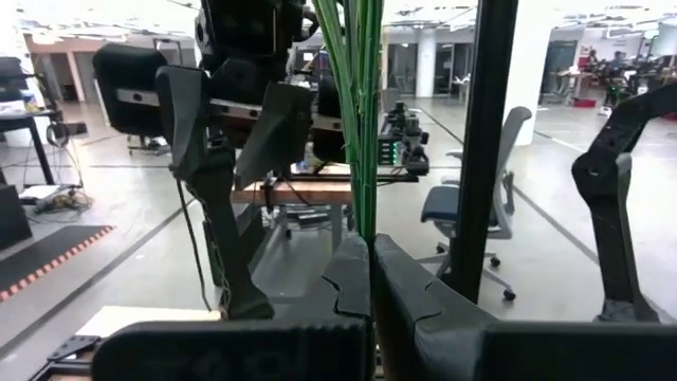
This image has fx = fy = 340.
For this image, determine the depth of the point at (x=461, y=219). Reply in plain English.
The camera's distance to the point at (x=461, y=219) comes out to 0.47 m.
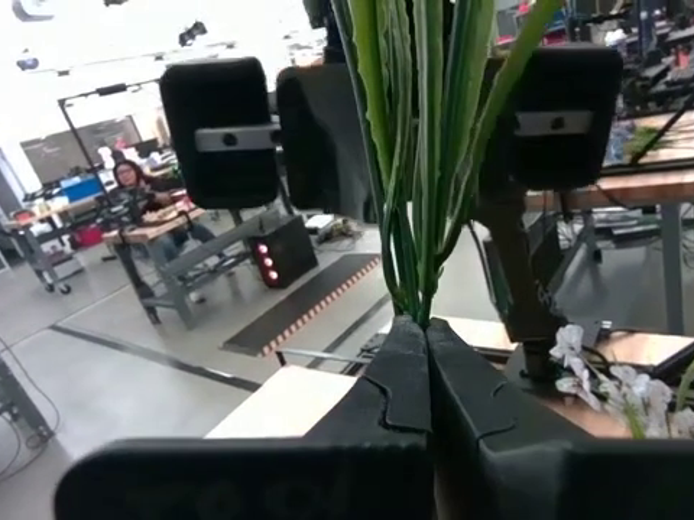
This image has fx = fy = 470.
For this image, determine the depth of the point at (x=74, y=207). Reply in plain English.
The camera's distance to the point at (x=74, y=207) comes out to 5.42 m.
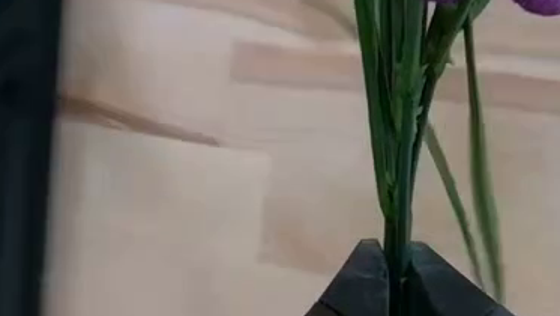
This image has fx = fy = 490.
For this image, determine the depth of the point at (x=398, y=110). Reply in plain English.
The camera's distance to the point at (x=398, y=110) comes out to 0.10 m.
